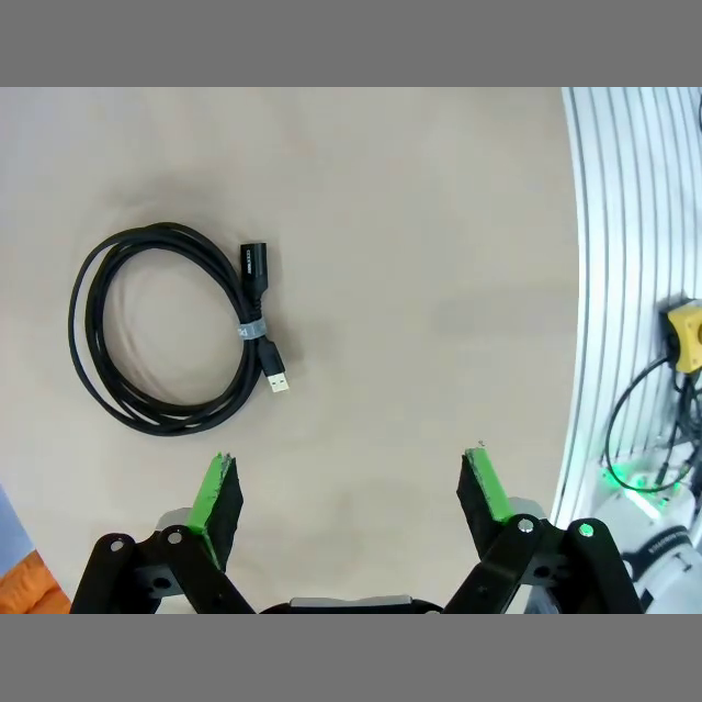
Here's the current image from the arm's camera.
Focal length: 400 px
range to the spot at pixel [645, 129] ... 34.3 cm
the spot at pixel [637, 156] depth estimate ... 35.6 cm
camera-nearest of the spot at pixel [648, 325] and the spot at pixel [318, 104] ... The spot at pixel [318, 104]
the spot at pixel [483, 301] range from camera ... 26.4 cm
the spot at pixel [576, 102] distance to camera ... 34.1 cm
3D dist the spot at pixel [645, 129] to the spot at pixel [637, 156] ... 4.7 cm
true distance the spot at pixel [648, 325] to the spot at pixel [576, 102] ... 30.0 cm
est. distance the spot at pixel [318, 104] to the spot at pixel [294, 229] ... 8.7 cm
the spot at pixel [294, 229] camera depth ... 24.8 cm
